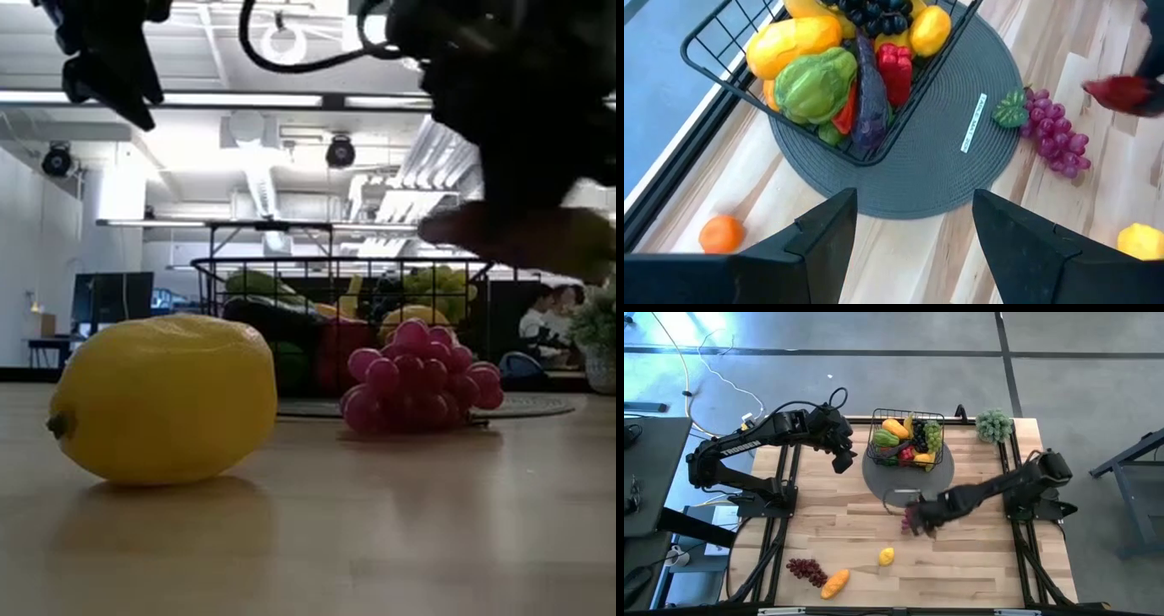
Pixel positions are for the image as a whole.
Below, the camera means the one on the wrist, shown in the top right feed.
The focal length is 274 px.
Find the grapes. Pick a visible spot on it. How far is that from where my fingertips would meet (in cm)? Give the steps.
Where the fingertips would meet: at (920, 202), depth ≈ 11.0 cm
Grapes: at (1052, 134), depth ≈ 35.5 cm
Ahead = object depth - fingertip depth = 35.5 - 11.0 = 24.5 cm
Right of the fingertips ≈ 19.6 cm
Down from the fingertips ≈ -4.5 cm
Straight-line distance = √(ahead² + right² + down²) = √(24.5² + 19.6² + (-4.5)²) = 31.7 cm
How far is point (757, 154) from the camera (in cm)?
35.5
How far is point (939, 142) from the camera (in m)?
0.379
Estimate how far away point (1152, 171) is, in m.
0.392
